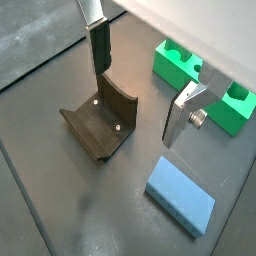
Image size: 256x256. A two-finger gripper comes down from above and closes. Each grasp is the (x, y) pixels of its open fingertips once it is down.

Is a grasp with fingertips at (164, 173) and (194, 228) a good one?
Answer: No

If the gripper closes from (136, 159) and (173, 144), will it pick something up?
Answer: No

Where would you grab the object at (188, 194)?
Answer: [[166, 227], [191, 176]]

